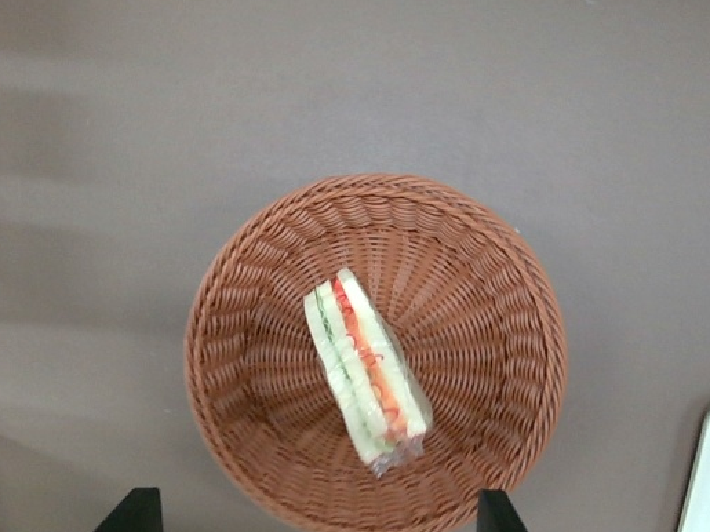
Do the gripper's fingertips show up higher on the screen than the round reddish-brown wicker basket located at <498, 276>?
No.
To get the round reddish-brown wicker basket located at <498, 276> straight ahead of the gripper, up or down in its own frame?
up
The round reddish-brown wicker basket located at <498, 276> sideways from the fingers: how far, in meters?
right 0.12
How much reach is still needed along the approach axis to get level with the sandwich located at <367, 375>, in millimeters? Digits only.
201
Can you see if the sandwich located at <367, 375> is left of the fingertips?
No.
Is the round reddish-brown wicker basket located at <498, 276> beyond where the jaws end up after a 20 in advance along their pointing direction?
No.
